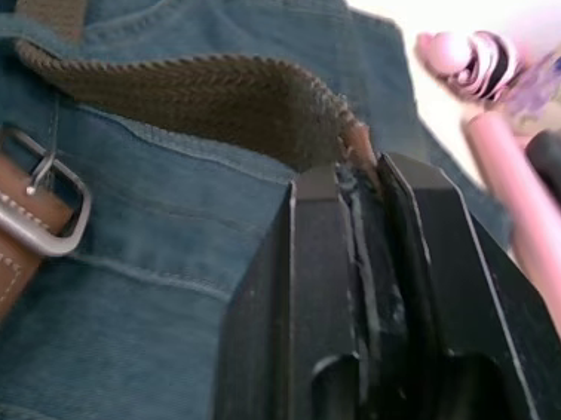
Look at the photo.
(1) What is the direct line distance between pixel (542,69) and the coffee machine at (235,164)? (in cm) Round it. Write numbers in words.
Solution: not in view
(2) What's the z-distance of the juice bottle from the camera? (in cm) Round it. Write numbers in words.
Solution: not in view
